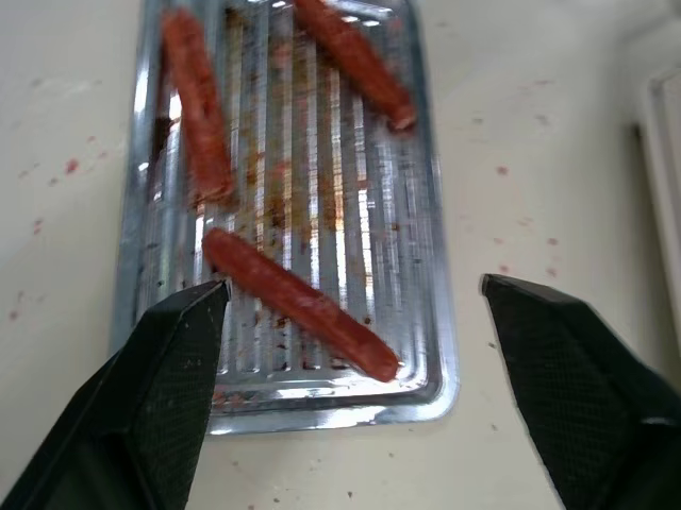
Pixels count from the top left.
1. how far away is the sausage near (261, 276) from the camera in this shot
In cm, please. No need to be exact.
Around 17 centimeters.
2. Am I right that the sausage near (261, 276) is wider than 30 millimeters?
no
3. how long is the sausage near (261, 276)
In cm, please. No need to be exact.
It's about 10 centimeters long.
